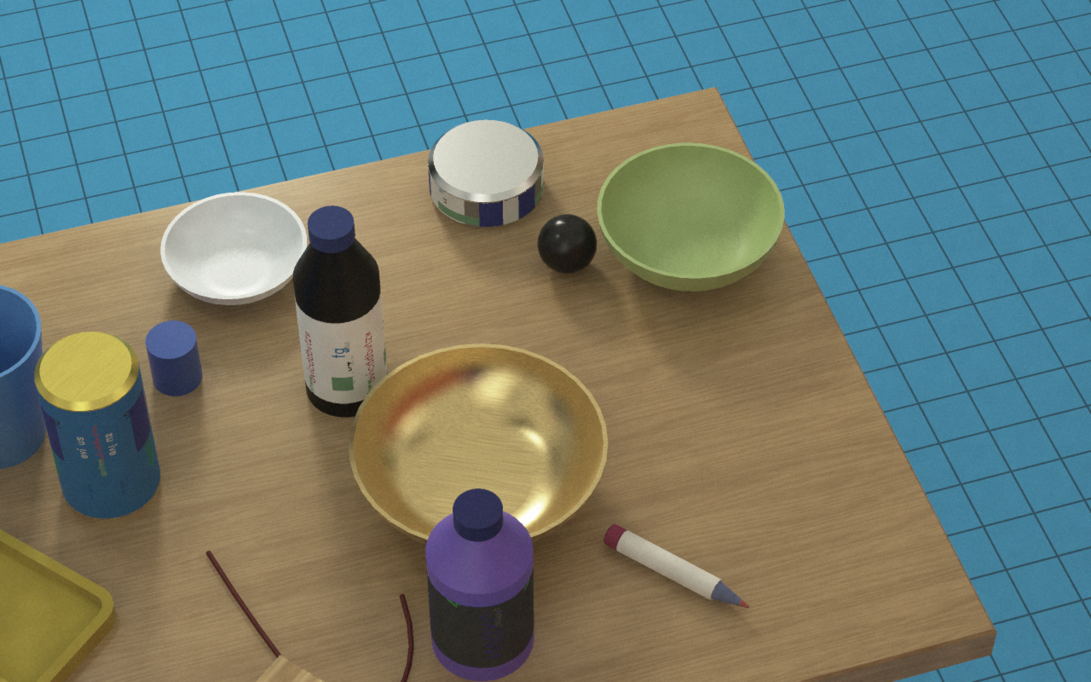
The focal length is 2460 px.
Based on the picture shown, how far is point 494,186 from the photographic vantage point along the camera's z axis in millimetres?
1784

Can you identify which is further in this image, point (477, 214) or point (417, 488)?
point (477, 214)

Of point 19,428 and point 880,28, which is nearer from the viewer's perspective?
point 19,428

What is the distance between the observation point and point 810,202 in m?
2.663

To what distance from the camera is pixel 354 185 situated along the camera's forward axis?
6.015ft

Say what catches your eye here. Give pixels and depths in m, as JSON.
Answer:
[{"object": "cylinder", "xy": [174, 358], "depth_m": 1.671}]

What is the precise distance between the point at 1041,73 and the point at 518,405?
51.50 inches

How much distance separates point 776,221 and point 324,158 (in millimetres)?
1036

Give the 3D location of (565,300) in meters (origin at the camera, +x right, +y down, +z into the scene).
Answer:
(0.014, -0.029, 1.758)

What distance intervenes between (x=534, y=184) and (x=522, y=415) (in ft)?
0.669

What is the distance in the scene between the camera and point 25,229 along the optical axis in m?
2.639

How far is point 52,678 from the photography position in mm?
1535

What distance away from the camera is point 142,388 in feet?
5.178

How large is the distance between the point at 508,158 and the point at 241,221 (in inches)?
7.88

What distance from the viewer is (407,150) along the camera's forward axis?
271.6 cm

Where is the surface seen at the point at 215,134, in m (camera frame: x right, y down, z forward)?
(-0.367, -0.230, 2.733)

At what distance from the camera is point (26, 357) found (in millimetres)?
1587
